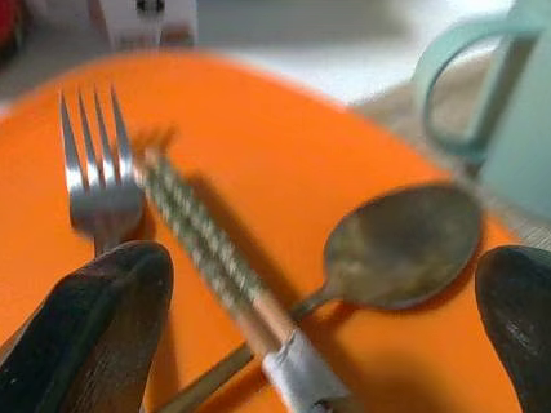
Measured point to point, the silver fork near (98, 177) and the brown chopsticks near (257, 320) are 3.4 in apart.
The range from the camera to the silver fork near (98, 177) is 7.7 in.
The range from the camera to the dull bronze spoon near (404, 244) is 7.2 in.
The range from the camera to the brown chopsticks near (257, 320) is 6.1 in.
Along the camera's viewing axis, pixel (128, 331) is 3.1 in out.
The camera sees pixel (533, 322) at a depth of 3.2 in.
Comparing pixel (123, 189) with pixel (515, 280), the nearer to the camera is pixel (515, 280).
